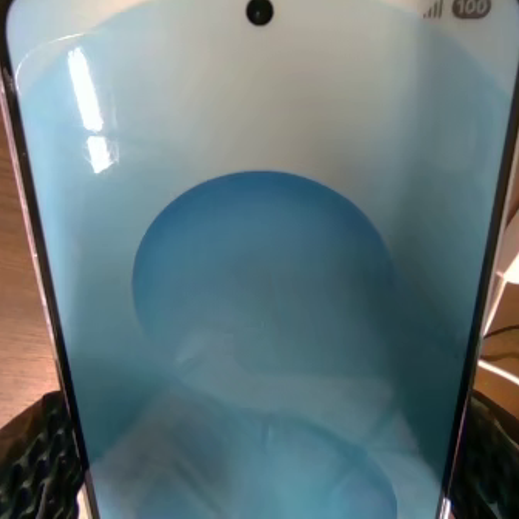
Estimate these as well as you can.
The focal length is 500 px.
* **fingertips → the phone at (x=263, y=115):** 6 centimetres
